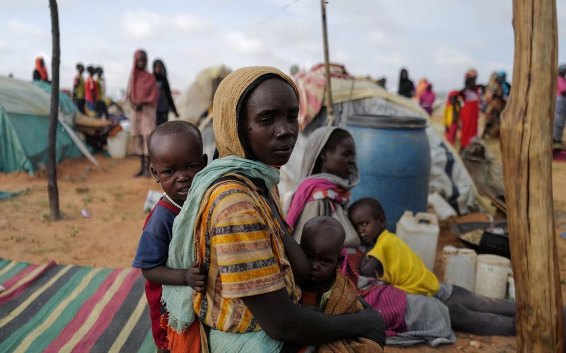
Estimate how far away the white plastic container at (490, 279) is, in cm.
348.4
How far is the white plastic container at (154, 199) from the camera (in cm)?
582.4
